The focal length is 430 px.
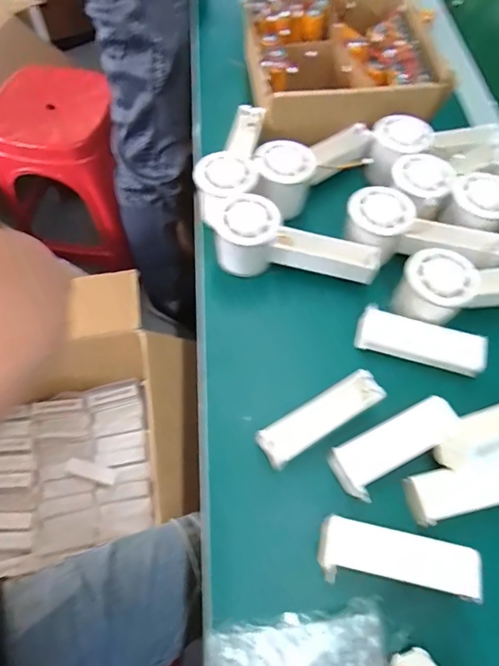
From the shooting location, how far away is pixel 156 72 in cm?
74.1

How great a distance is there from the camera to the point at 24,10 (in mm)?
1441

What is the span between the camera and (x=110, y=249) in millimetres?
1175

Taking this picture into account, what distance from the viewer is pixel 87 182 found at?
3.332 feet

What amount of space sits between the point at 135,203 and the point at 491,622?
908mm

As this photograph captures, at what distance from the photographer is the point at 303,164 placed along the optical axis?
1.386ft

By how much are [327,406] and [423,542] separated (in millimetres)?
113

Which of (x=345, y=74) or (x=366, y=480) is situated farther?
(x=345, y=74)

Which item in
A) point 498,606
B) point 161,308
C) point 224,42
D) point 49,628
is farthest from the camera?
point 161,308

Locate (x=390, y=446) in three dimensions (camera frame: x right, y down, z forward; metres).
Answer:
(0.110, 0.088, 0.333)

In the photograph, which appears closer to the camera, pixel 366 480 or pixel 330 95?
pixel 366 480

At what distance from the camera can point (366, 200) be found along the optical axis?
15.80 inches

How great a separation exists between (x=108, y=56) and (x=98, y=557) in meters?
0.791

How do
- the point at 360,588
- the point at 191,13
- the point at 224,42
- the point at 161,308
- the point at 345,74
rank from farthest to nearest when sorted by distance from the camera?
the point at 161,308
the point at 224,42
the point at 191,13
the point at 345,74
the point at 360,588

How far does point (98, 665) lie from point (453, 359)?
0.463 m

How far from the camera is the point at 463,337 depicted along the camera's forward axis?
14.68 inches

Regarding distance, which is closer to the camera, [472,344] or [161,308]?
[472,344]

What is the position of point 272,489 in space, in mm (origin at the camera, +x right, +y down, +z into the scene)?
(19, 128, 351)

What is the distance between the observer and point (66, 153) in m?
0.935

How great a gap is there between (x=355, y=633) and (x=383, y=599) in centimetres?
3.0

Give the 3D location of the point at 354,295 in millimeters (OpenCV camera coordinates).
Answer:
(101, -36, 417)

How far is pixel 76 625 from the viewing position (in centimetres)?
44.6

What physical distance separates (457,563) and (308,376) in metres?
0.191
